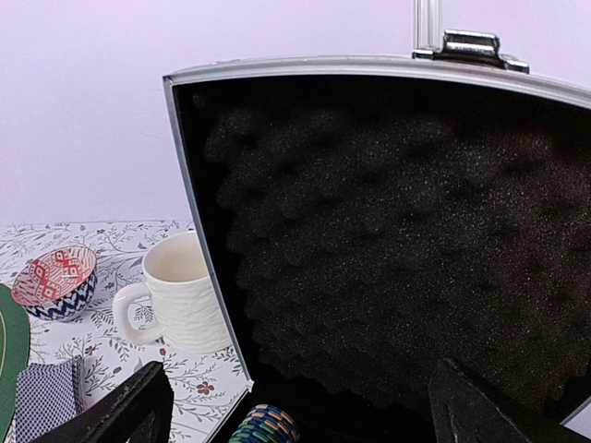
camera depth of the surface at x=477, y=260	9.9 cm.
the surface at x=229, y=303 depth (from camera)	16.1 cm.
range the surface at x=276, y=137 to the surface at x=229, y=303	9.5 cm.
